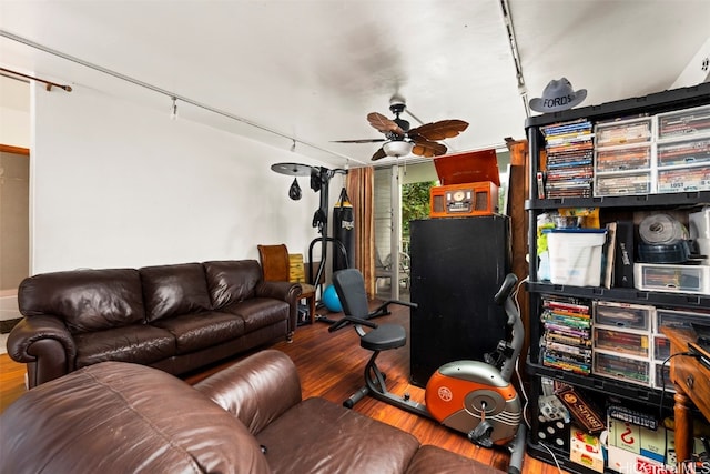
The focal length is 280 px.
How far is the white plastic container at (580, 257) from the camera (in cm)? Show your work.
Endpoints: (546, 240), (606, 240)
Actual span ≈ 30.8 cm
Apparent span = 606 - 546 = 60 px
Depth = focal length · actual span / apparent span = 280 · 30.8 / 60 = 143.7 cm
